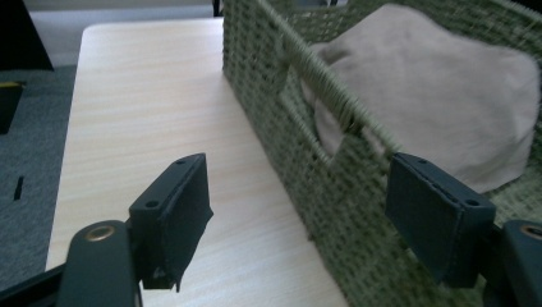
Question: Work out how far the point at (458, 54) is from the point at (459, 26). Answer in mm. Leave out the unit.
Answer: 151

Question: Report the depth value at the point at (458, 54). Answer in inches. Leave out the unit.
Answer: 8.4

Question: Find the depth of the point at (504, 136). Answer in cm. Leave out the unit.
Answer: 20.9

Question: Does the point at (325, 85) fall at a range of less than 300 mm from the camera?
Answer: yes

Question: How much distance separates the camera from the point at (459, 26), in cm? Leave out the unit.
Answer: 32.2

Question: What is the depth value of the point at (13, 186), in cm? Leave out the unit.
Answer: 92.2

